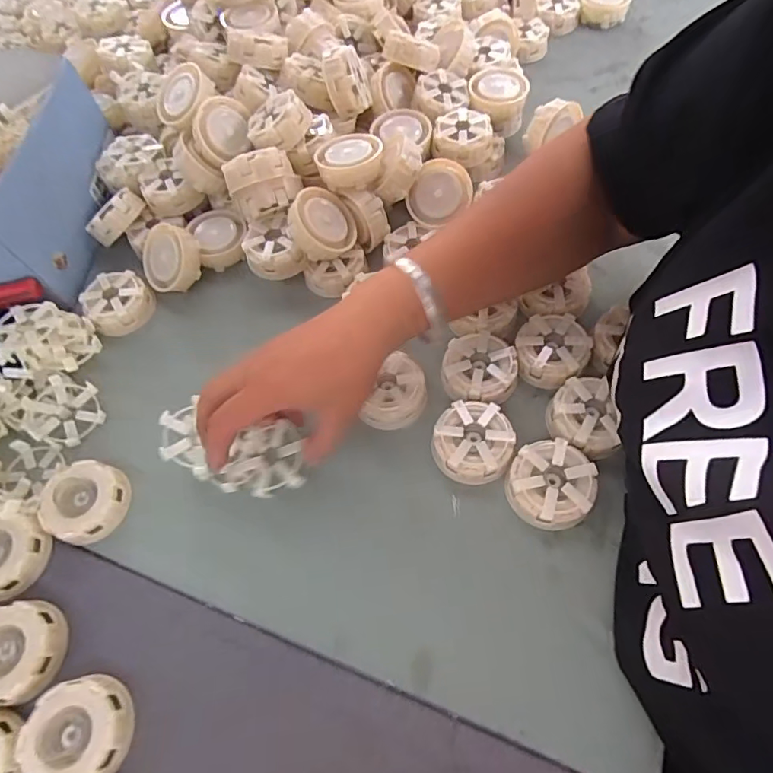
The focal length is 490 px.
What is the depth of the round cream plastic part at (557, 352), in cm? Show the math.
Endpoints: (515, 347), (592, 347)
Actual size ~ 6.6 cm
Size in pixels = 592 - 515 = 77 px
Distance = focal length * actual size / size in pixels = 490 * 6.6 / 77 = 42.0 cm
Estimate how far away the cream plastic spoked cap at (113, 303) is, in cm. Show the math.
Endpoints: (78, 302), (156, 302)
Actual size ~ 7.6 cm
Size in pixels = 156 - 78 = 78 px
Distance = focal length * actual size / size in pixels = 490 * 7.6 / 78 = 47.7 cm
